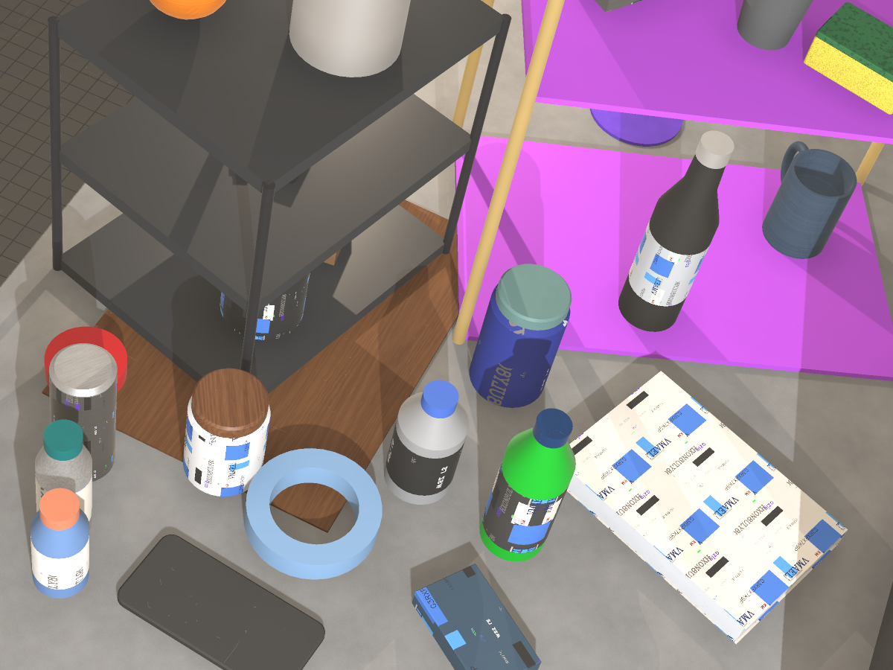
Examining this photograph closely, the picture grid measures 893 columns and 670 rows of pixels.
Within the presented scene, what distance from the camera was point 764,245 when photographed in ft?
5.63

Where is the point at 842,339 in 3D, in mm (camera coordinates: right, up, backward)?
(392, -4, -1654)

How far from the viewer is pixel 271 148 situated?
1267mm

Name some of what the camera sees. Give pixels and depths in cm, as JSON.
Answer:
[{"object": "can", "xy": [87, 399], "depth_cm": 131.5}, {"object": "phone", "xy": [218, 610], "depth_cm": 135.3}]

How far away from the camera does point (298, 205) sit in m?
1.43

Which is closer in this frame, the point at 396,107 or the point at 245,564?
the point at 245,564

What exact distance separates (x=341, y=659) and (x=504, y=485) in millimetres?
194

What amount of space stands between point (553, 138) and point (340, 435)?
46.1cm

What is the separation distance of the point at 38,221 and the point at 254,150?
1391 mm

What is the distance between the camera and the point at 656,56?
138.7 cm

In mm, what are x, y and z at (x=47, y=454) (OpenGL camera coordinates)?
(-310, -93, -1297)

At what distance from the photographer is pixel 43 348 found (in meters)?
1.49

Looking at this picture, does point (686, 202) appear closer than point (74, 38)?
No

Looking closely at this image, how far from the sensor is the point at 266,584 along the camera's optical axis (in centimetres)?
138.5

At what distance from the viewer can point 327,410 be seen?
4.920ft

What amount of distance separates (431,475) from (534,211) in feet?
1.24

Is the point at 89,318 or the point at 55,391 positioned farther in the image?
the point at 89,318

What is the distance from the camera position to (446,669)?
1.36 meters
